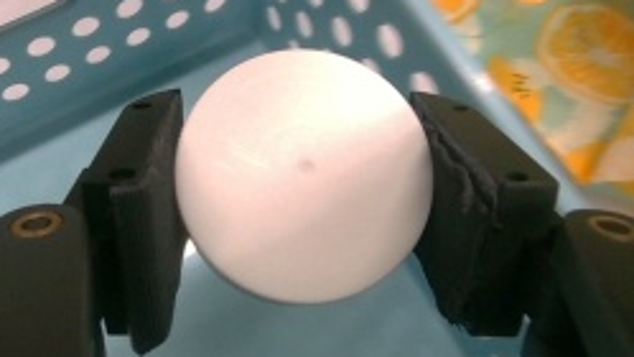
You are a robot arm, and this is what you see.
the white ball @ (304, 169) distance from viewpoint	7.9 centimetres
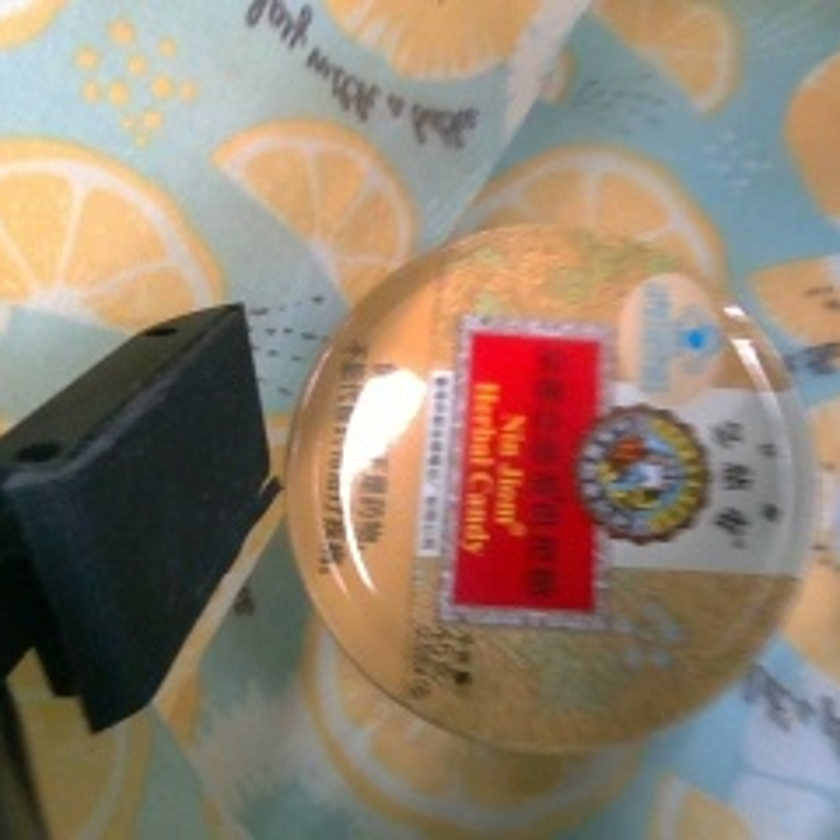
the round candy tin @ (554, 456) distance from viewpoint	10.0 centimetres
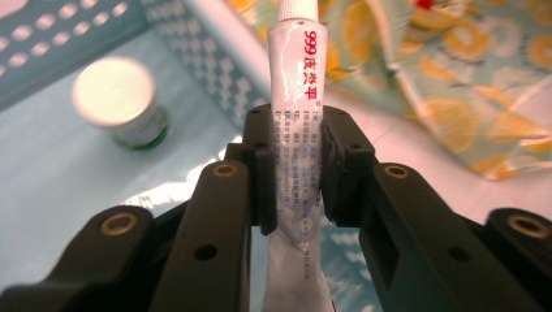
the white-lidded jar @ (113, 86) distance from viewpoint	15.5 centimetres
